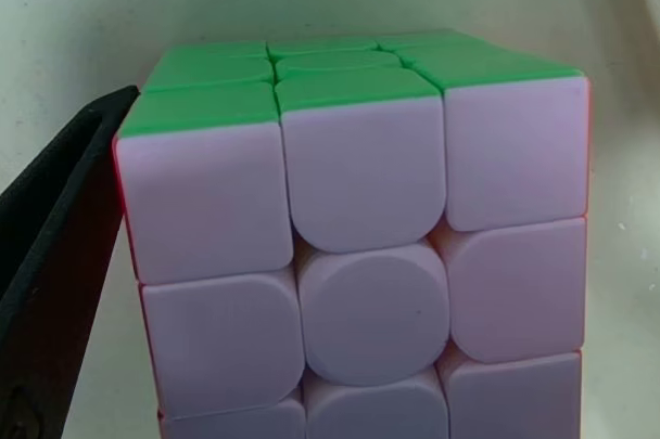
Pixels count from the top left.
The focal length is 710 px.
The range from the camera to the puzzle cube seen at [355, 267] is 0.09m.
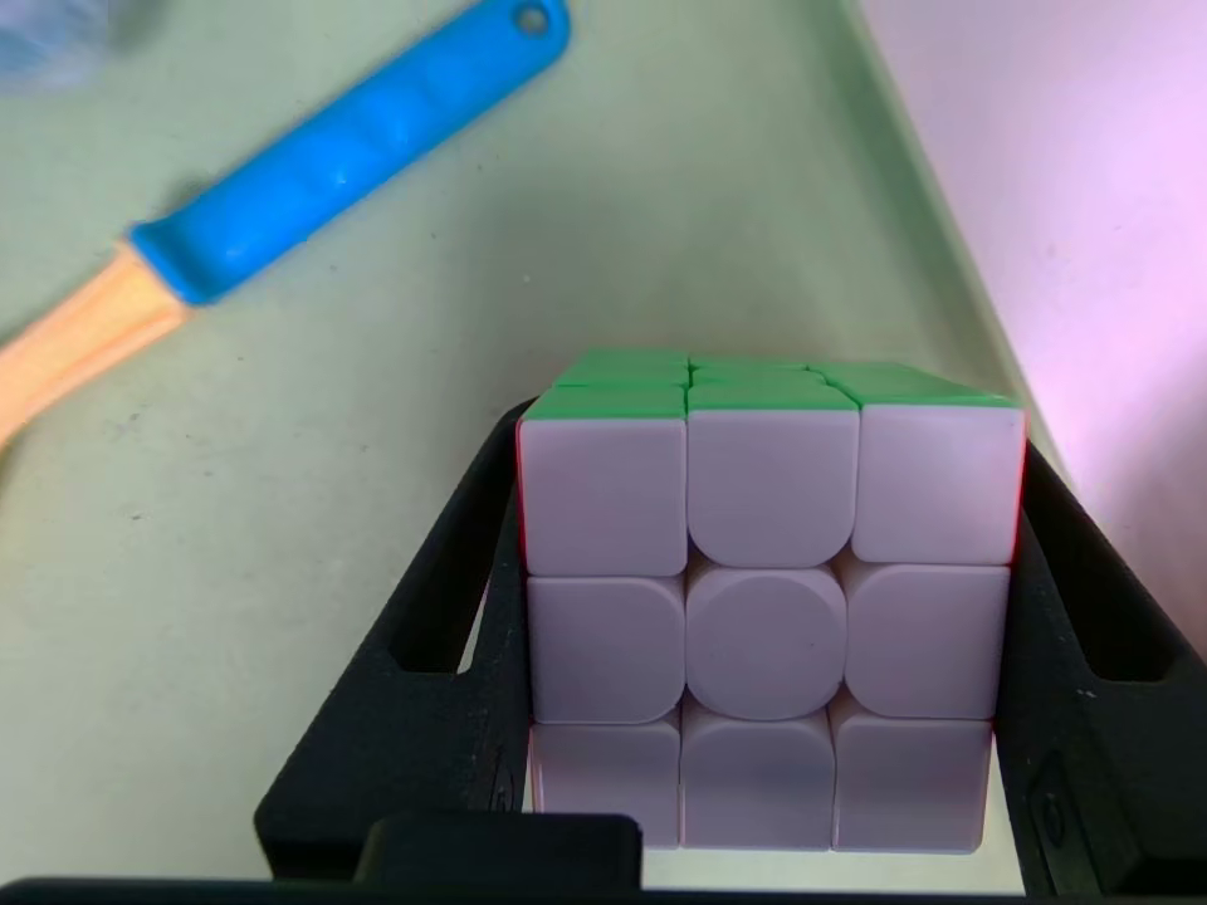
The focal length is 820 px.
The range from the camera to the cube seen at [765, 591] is 0.10m.
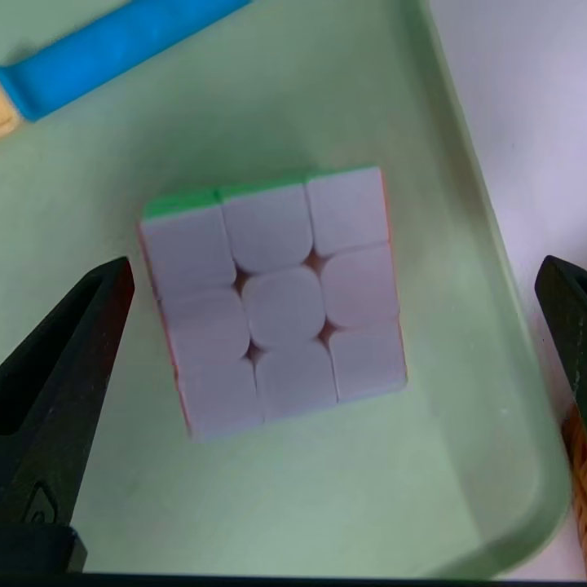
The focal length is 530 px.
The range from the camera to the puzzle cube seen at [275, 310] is 0.12m.
